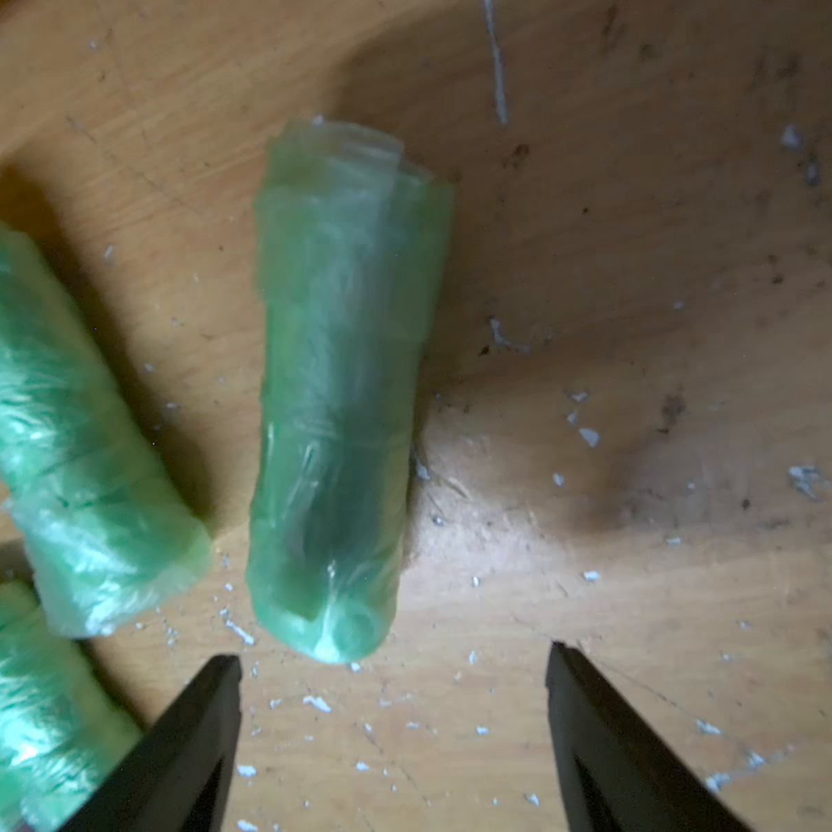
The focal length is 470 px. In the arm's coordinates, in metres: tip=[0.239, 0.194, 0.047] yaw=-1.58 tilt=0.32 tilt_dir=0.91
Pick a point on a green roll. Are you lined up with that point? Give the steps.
Green roll: pixel (335, 403)
Spot straight below the gripper: (423, 559)
Error right in the image ≈ -0.012 m
Error up in the image ≈ 0.052 m
Image right, in the arm's axes = (cos(yaw), sin(yaw)) = (cos(-1.58), sin(-1.58)) = (-0.009, -1.000)
Image up, in the arm's axes = (-sin(yaw), cos(yaw)) = (1.000, -0.009)
Move = error right · image right + error up · image up = -0.012 · (-0.009, -1.000) + 0.052 · (1.000, -0.009) = (0.052, 0.012) m
Goal = tip + move = (0.239, 0.194) + (0.052, 0.012) = (0.291, 0.206) m
Distance to move = √(0.052² + 0.012²) = 0.053 m
Lined up (within 0.02 m)? 0.053 ≥ 0.02, so no
